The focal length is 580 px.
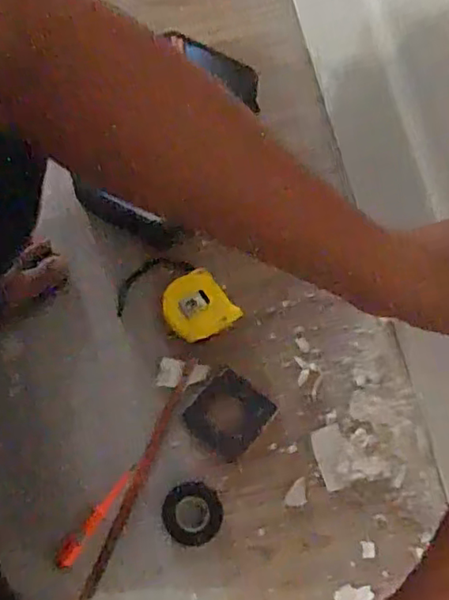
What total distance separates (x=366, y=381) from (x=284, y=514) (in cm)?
18.4

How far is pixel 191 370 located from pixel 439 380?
11.43 inches

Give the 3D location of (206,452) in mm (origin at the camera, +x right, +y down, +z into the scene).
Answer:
(-21, 178, 681)

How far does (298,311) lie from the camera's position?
2.363ft

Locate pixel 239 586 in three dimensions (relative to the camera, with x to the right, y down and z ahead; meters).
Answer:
(0.017, 0.321, 0.653)

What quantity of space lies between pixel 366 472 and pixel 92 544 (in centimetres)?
32.2

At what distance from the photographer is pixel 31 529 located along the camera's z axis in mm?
639

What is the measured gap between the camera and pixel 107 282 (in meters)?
0.693

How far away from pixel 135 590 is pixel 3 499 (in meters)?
0.180

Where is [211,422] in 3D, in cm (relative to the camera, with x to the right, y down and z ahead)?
(-1.6, 14.5, 69.0)

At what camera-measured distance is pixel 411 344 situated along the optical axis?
703 millimetres

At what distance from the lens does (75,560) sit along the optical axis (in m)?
0.639

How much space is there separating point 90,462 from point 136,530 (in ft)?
0.305

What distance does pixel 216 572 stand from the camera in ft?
2.144

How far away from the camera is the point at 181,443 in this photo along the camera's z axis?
68.3 cm

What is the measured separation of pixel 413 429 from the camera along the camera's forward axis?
69.4cm

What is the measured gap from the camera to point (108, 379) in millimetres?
697

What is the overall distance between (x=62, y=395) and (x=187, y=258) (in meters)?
0.222
